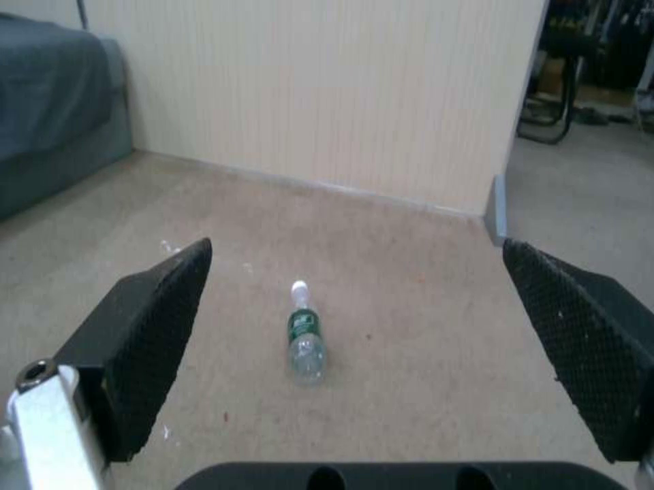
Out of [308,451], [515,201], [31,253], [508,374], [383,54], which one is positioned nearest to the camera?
[308,451]

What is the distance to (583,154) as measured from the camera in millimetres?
1799

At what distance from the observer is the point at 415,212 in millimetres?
1054

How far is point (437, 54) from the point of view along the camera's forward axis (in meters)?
0.924

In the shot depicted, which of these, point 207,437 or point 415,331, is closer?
point 207,437

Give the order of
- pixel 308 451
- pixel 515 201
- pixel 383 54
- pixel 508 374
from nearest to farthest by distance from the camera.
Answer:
1. pixel 308 451
2. pixel 508 374
3. pixel 383 54
4. pixel 515 201

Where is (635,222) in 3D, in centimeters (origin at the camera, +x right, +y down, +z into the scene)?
(106.8, -5.9, 115.2)

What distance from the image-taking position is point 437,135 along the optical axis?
3.312 feet

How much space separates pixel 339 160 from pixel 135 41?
0.735 metres

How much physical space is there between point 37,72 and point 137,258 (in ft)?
1.470

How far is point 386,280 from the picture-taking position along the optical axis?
76.6cm

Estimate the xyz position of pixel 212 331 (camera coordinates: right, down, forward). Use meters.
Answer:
(-0.209, 0.118, 0.604)

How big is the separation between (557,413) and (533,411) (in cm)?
3.9

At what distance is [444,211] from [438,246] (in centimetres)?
21.3

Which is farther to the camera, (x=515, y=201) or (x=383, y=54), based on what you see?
(x=515, y=201)

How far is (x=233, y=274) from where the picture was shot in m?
0.737

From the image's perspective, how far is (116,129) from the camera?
3.658 feet

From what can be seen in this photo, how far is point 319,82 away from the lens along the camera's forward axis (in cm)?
102.3

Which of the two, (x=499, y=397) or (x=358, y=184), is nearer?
(x=499, y=397)

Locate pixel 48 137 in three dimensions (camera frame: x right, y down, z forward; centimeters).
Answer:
(-72.4, -20.9, 85.6)

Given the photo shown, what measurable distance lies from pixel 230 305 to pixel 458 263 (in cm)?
56.0

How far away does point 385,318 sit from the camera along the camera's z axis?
2.190 feet

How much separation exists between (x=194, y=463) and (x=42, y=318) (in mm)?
397
